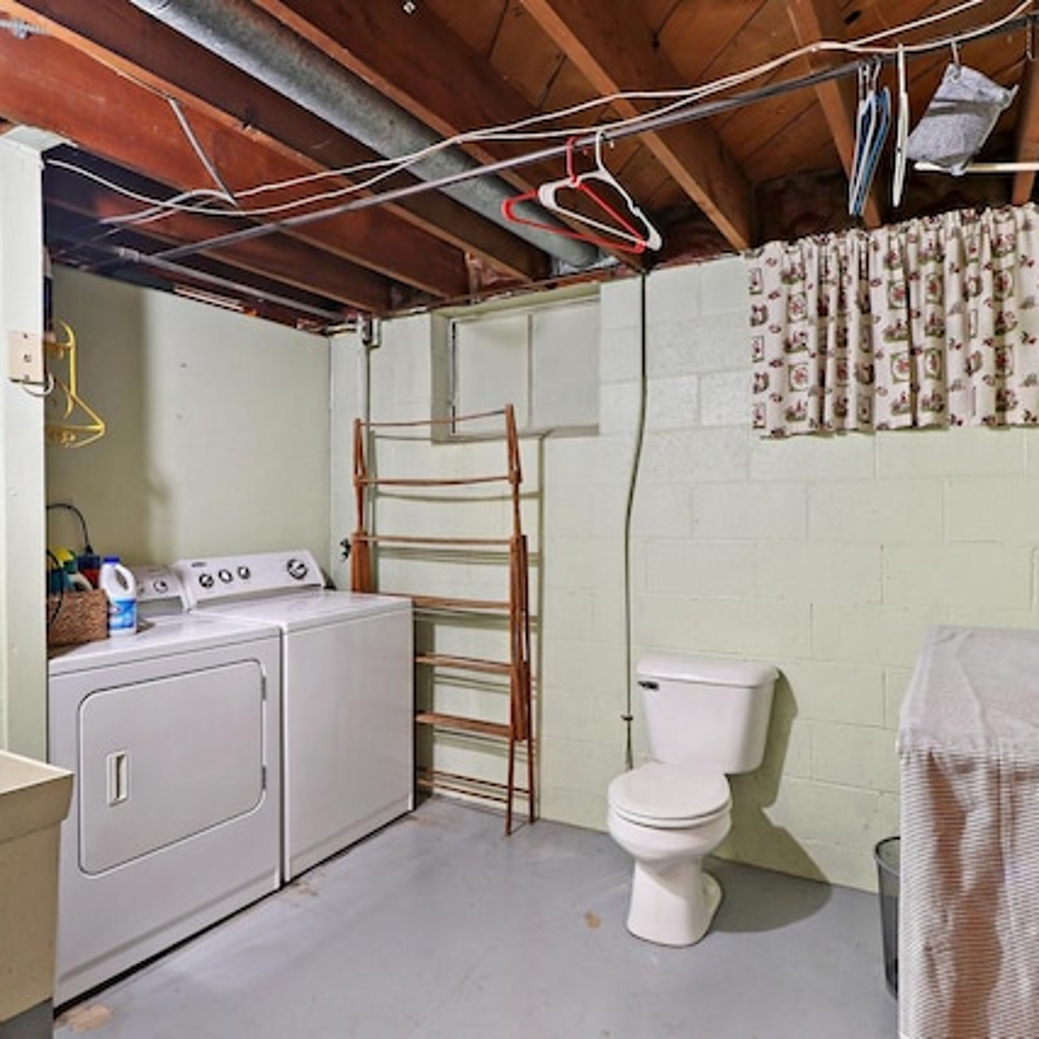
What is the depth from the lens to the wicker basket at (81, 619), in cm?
209.2
